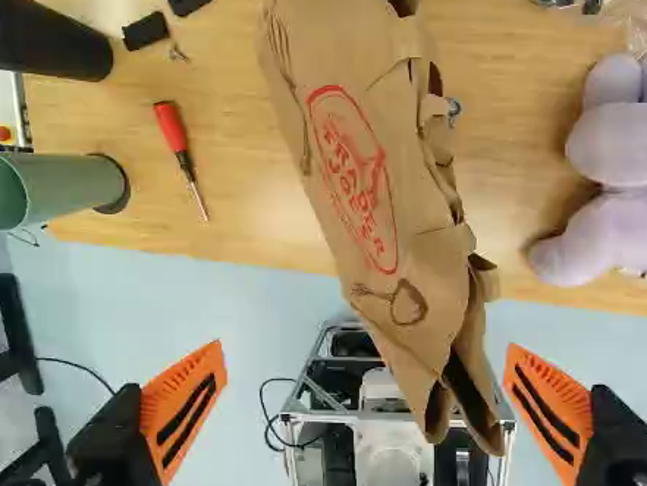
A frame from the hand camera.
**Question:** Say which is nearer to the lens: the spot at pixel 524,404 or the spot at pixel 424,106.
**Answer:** The spot at pixel 524,404.

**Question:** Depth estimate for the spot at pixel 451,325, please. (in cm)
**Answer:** 21.9 centimeters.

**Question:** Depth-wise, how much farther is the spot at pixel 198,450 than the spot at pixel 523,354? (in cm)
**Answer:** 147.6 centimeters.

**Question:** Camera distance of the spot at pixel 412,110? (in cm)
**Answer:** 20.3 centimeters.

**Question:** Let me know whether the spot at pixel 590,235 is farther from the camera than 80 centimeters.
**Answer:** No.

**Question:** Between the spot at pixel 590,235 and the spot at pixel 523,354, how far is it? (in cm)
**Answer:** 34.3 centimeters.

